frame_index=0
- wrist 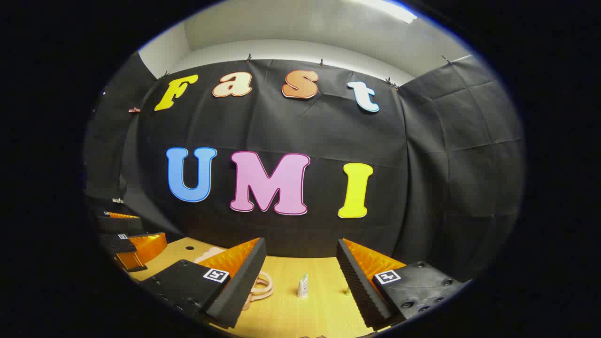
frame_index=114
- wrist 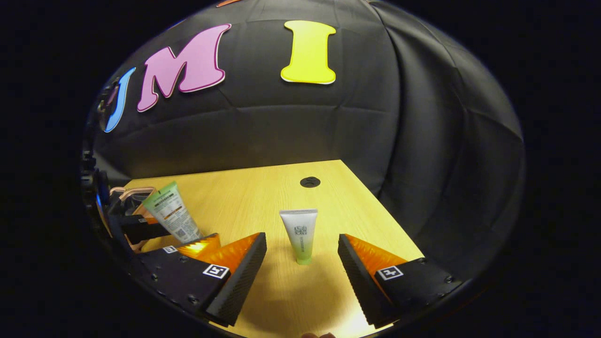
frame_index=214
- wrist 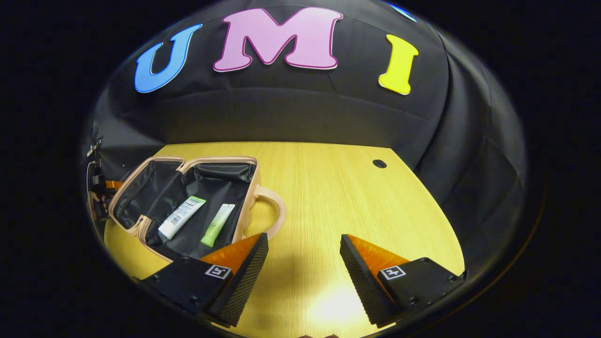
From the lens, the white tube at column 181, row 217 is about 9.3 inches away.
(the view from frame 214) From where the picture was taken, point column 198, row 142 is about 21.0 inches away.
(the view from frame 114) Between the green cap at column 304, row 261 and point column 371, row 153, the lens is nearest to the green cap at column 304, row 261.
